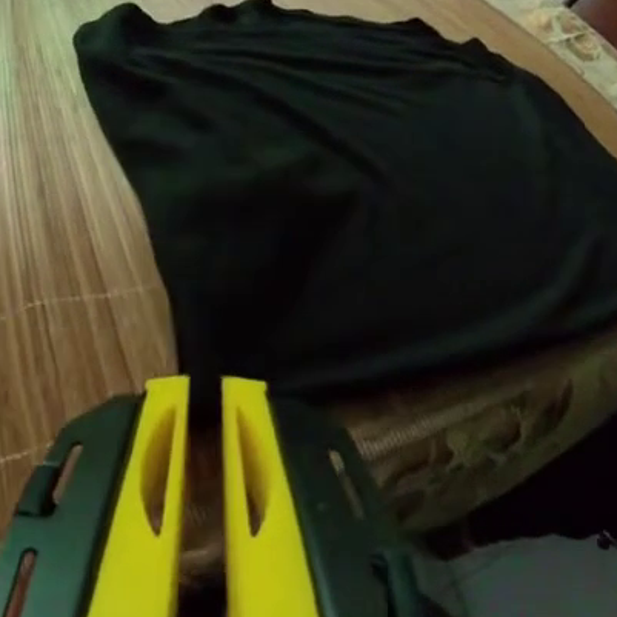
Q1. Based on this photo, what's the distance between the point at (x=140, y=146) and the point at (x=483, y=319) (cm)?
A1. Close to 22.2 cm.

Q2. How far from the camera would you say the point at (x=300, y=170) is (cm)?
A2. It's about 25.3 cm away.

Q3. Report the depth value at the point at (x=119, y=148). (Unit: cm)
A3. Roughly 24.5 cm.

